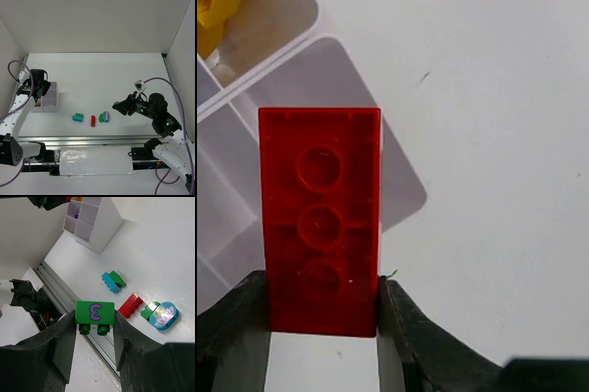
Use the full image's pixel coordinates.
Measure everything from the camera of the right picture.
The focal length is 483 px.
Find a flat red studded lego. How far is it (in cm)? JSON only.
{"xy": [319, 217], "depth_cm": 13.4}
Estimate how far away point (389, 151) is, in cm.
22.6
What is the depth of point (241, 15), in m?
0.23
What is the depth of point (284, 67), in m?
0.20
